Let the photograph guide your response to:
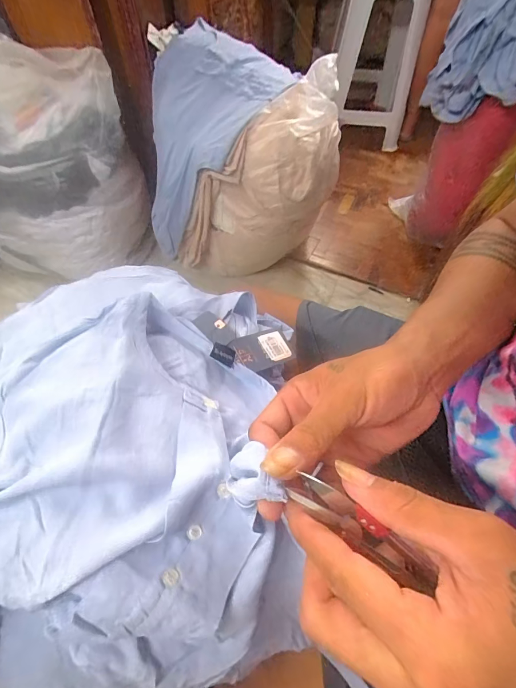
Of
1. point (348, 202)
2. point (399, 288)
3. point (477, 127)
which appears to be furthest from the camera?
point (348, 202)

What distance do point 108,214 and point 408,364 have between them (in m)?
1.10

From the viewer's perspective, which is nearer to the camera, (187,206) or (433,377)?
(433,377)

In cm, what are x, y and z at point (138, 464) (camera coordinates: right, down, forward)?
(-8.5, 8.5, 25.4)

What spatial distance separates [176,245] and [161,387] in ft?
2.96

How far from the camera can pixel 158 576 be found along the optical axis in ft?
0.78

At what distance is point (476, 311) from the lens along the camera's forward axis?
0.929 feet

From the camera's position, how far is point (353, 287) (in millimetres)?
1314

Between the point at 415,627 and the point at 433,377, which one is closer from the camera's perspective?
the point at 415,627

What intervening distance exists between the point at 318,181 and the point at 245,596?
1.00 meters

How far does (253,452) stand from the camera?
0.21 m

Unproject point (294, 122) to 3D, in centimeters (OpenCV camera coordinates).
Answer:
(9.1, -55.2, 89.8)

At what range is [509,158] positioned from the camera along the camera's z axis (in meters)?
0.78

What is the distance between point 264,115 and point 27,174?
0.62m

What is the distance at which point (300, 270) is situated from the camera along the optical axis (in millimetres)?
1334

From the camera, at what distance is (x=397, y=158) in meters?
1.65

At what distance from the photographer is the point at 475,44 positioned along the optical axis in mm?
777

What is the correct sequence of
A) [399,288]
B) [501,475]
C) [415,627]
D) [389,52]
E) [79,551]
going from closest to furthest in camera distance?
[415,627] → [79,551] → [501,475] → [399,288] → [389,52]

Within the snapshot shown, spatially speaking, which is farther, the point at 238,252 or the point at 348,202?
the point at 348,202

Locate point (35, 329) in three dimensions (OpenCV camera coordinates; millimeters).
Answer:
(-243, -15, 393)

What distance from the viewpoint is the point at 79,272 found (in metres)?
1.16

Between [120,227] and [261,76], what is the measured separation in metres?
0.59

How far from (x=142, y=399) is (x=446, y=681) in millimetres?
233
